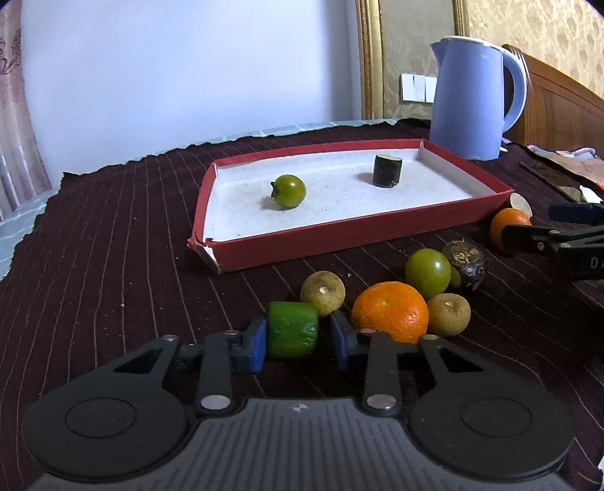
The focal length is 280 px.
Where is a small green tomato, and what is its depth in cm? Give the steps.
Pixel: (288, 190)
Edge pixels: (288, 174), (289, 208)
Apparent span = √((289 - 288)² + (208 - 174)²) = 34 px
Actual span ≈ 3.5 cm
Depth = focal length · actual span / apparent span = 280 · 3.5 / 34 = 28.8 cm
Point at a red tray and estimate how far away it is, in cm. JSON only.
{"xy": [377, 230], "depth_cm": 22.1}
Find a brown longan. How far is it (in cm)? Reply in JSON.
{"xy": [323, 292], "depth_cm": 16.2}
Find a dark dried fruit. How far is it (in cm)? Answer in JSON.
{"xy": [465, 263], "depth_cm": 17.3}
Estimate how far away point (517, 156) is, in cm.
43.7
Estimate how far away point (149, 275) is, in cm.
21.5
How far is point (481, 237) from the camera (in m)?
0.231
